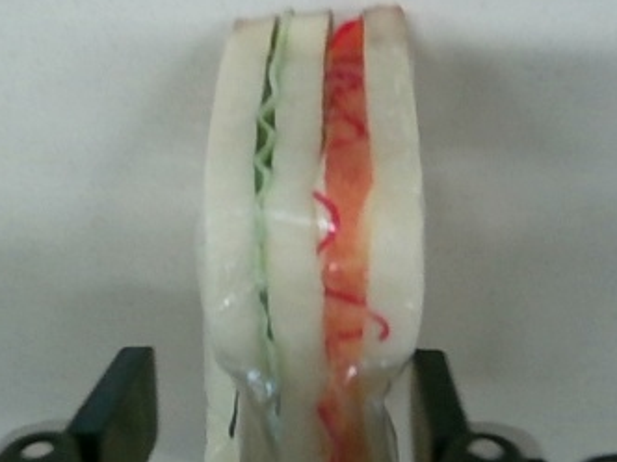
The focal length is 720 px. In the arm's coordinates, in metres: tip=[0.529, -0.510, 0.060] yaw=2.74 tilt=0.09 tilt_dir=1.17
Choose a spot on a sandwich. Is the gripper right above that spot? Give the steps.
Sandwich: pixel (313, 307)
Spot straight below the gripper: (286, 379)
Offset right in the picture ≈ 0.007 m
Offset up in the picture ≈ 0.028 m
Picture right, in the arm's axes = (cos(yaw), sin(yaw)) = (cos(2.74), sin(2.74)) = (-0.920, 0.391)
Picture up, in the arm's axes = (-sin(yaw), cos(yaw)) = (-0.391, -0.920)
Move = offset right * picture right + offset up * picture up = 0.007 * (-0.920, 0.391) + 0.028 * (-0.391, -0.920) = (-0.017, -0.023) m
Goal = tip + move = (0.529, -0.510) + (-0.017, -0.023) = (0.512, -0.533) m
Distance to move = sqrt((-0.017)^2 + (-0.023)^2) = 0.029 m
Lined up (within 0.02 m)? 0.029 >= 0.02, so no
